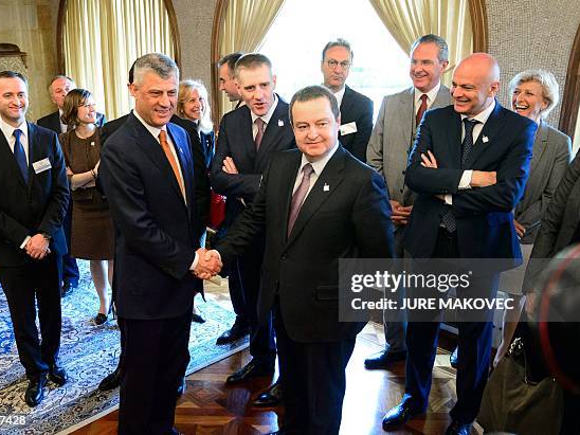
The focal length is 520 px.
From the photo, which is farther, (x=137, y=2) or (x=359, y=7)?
(x=137, y=2)

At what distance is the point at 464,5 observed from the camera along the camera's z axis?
3943 millimetres

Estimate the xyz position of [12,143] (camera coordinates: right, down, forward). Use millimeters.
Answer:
(-1425, -380, 2644)

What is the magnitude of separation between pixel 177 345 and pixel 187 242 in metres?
0.46

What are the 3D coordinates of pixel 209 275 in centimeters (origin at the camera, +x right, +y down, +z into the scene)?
(-34, 24, 218)

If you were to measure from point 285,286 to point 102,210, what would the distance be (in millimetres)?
2086

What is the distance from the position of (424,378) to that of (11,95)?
2.51m

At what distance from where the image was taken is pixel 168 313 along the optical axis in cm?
213

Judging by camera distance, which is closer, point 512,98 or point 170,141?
point 170,141

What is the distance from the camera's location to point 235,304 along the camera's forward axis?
3.57m

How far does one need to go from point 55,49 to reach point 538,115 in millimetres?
7858

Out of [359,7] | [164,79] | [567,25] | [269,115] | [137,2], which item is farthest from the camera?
[137,2]

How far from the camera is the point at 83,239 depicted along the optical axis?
141 inches

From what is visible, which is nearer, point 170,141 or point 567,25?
point 170,141

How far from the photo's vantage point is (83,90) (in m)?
3.55

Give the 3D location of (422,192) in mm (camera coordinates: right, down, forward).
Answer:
(609, -117, 2400)

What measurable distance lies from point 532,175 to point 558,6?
136 centimetres

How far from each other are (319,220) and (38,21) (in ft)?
27.3

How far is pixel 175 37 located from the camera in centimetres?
612

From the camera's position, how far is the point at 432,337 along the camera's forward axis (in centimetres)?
254

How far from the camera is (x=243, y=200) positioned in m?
2.77

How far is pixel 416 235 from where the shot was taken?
2.46 m

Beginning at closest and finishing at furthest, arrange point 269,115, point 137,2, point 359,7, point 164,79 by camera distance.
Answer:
point 164,79 < point 269,115 < point 359,7 < point 137,2
